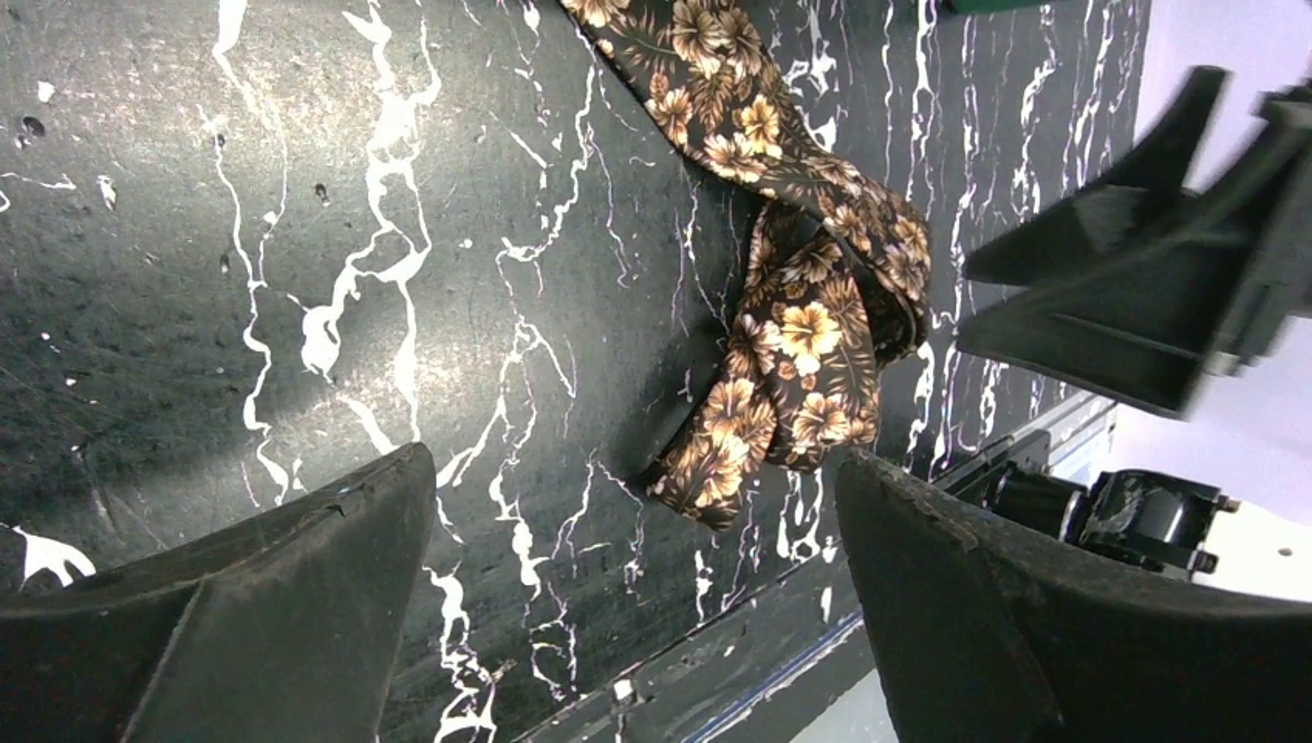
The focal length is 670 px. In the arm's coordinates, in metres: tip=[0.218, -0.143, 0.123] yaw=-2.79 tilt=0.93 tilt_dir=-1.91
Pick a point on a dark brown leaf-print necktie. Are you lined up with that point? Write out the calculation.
Dark brown leaf-print necktie: pixel (831, 313)
Going straight down, the gripper lands at: (428, 378)
Offset right in the picture ≈ 0.157 m
Offset up in the picture ≈ 0.017 m
Picture right, in the arm's axes = (cos(yaw), sin(yaw)) = (cos(-2.79), sin(-2.79)) = (-0.939, -0.344)
Picture up, in the arm's axes = (-sin(yaw), cos(yaw)) = (0.344, -0.939)
Move = offset right * picture right + offset up * picture up = 0.157 * (-0.939, -0.344) + 0.017 * (0.344, -0.939) = (-0.142, -0.070) m
Goal = tip + move = (0.218, -0.143) + (-0.142, -0.070) = (0.076, -0.213) m
Distance to move = sqrt((-0.142)^2 + (-0.070)^2) = 0.158 m
Lined up (within 0.02 m)? 0.158 >= 0.02, so no
